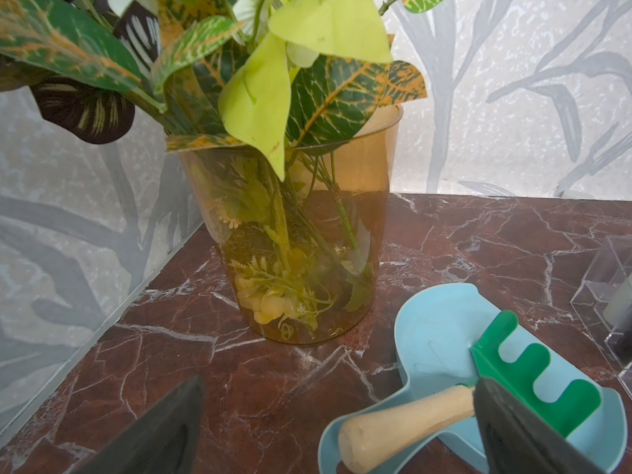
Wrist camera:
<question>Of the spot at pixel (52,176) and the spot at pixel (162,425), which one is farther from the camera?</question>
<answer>The spot at pixel (52,176).</answer>
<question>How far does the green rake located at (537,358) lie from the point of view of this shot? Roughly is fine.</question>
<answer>18 cm.</answer>
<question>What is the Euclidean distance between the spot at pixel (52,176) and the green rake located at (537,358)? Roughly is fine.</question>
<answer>44 cm.</answer>
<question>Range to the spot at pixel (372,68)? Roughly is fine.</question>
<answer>14 cm.</answer>
